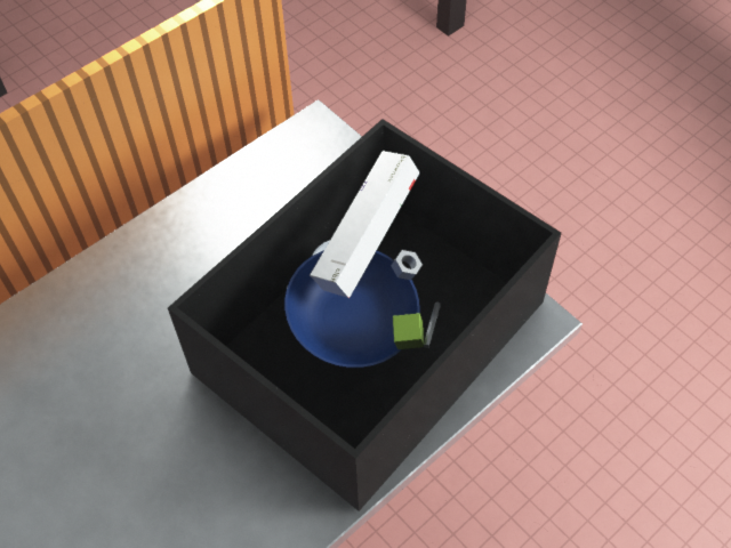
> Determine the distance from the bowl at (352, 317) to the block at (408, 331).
0.11 m
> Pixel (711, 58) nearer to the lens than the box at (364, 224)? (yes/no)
no
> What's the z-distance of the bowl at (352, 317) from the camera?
1.26 m
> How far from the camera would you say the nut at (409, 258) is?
1.25 m
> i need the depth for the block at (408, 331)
1.17 m
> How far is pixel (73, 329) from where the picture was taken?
1.35 m
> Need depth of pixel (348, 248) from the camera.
1.21 m
